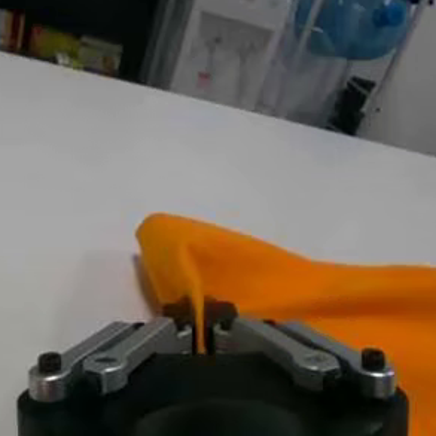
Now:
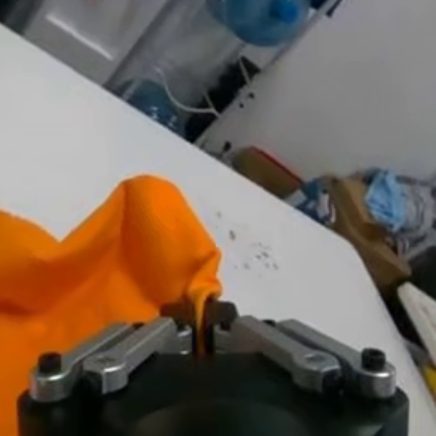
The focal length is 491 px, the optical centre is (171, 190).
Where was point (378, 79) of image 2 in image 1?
out of view
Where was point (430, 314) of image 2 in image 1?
out of view
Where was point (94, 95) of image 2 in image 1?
[323, 136]
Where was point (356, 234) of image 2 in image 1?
out of view
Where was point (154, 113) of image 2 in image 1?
hidden
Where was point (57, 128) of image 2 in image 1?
[326, 168]
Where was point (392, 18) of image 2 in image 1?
out of view
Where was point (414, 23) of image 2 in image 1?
out of view
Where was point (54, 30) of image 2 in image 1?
hidden
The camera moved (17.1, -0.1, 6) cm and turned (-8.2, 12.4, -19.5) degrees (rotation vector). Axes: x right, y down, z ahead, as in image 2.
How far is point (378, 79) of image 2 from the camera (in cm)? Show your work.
In image 1: out of view, so can't triangulate
Estimated depth ≈ 215.5 cm
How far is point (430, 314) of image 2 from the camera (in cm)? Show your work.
In image 1: out of view, so can't triangulate
Estimated depth ≈ 73.5 cm
